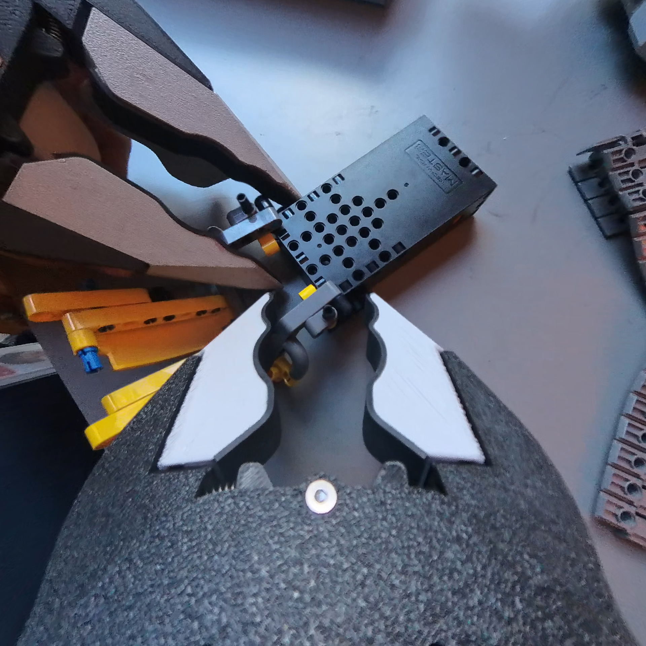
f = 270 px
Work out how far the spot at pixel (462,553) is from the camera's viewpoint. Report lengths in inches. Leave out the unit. 1.8
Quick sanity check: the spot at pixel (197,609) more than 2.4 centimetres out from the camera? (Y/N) Y.
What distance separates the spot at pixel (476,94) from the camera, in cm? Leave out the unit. 17.6
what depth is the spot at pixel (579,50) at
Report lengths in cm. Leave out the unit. 17.8
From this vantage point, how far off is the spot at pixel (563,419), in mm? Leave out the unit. 136
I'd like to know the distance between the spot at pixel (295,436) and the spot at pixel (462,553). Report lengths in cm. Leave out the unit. 10.6
